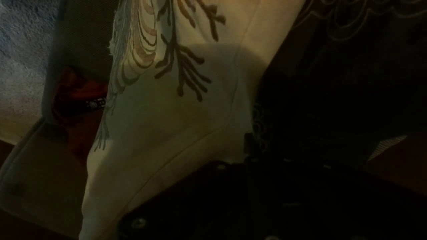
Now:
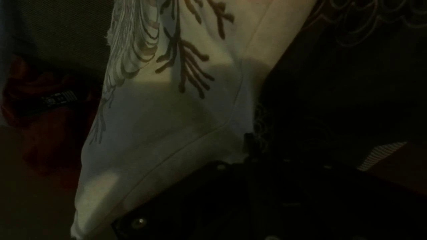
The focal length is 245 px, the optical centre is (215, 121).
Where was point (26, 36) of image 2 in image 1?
[76, 51]
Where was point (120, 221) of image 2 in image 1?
on the gripper
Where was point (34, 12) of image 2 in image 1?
[85, 32]
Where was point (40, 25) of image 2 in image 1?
[89, 42]
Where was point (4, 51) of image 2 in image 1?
[56, 63]
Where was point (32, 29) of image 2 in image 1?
[82, 45]
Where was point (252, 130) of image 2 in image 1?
moved
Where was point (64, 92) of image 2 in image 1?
[105, 97]
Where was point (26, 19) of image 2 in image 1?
[78, 37]
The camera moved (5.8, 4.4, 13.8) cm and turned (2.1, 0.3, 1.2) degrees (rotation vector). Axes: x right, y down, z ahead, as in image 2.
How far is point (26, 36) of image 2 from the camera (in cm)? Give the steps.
Match in image 1: (76, 51)
Lens distortion: small
Corrected for the turn = (76, 51) rotated by (-2.1, -0.3, -1.2) degrees = (74, 63)
Shift in x = 74 − 26 = 48 px
Pixels from centre = 74 − 215 = -141 px
Depth = (focal length × move right − pixels from centre × move ahead) / shift = (245 × 5.8 − (-141) × 13.8) / 48 = (1421 − (-1945.8)) / 48 = 3366.8 / 48 = 70.1 cm
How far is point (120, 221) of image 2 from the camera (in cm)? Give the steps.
Match in image 1: it moves with the camera, so can't triangulate
Depth by eye ≈ 8.3 cm
